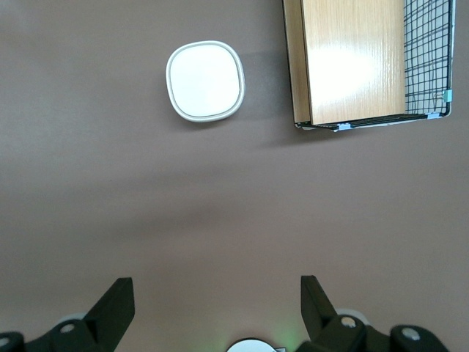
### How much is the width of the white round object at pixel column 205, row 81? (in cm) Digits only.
13.0

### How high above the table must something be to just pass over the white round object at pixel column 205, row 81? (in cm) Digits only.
14.2

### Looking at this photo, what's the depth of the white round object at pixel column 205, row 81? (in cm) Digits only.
48.0

